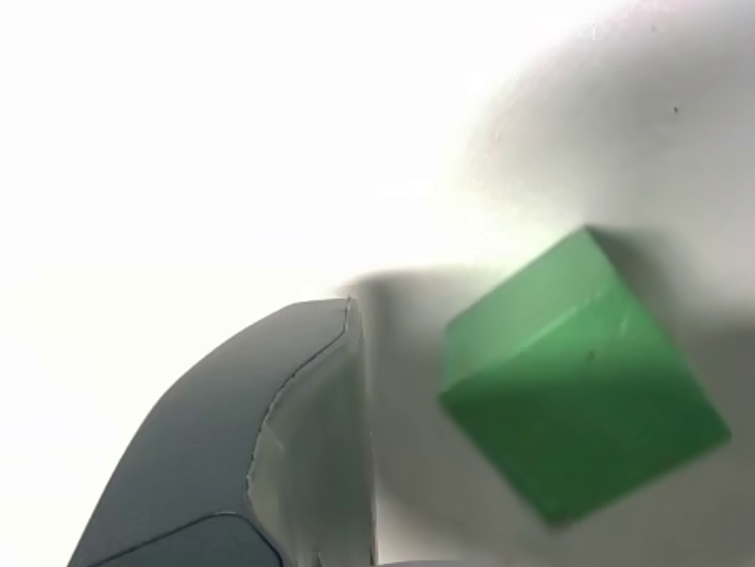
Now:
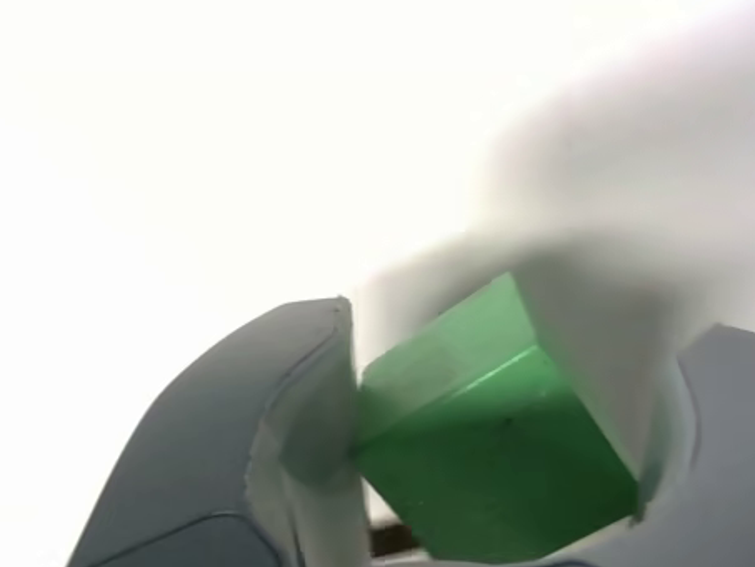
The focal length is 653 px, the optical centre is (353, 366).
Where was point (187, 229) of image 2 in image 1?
[160, 242]
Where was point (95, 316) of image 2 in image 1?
[53, 343]
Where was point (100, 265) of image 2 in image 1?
[57, 284]
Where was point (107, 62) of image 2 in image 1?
[55, 27]
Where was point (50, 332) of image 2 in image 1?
[1, 361]
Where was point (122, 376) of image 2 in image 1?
[87, 415]
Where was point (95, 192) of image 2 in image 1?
[47, 194]
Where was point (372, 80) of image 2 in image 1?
[399, 54]
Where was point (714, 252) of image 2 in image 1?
out of view
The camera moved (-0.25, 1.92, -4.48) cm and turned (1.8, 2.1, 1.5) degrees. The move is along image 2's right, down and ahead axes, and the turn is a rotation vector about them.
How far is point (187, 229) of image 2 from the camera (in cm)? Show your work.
Match in image 1: (160, 242)
Lens distortion: small
With the camera's turn undone = (160, 242) rotated by (-1.8, -2.1, -1.5) degrees = (132, 267)
Parallax in x = 132 − 187 = -55 px
Pixels from centre = 132 − 353 = -221 px
Depth = (focal length × move right − pixels from centre × move ahead) / parallax = (653 × (-0.25) − (-221) × (-4.48)) / (-55) = (-163.25 − 990.08) / (-55) = -1153.33 / (-55) = 21.0 cm
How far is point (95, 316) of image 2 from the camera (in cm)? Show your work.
Match in image 1: (53, 343)
Lens distortion: small
With the camera's turn undone = (53, 343) rotated by (-1.8, -2.1, -1.5) degrees = (23, 372)
Parallax in x = 23 − 95 = -72 px
Pixels from centre = 23 − 353 = -330 px
Depth = (focal length × move right − pixels from centre × move ahead) / parallax = (653 × (-0.25) − (-330) × (-4.48)) / (-72) = (-163.25 − 1478.4) / (-72) = -1641.65 / (-72) = 22.8 cm
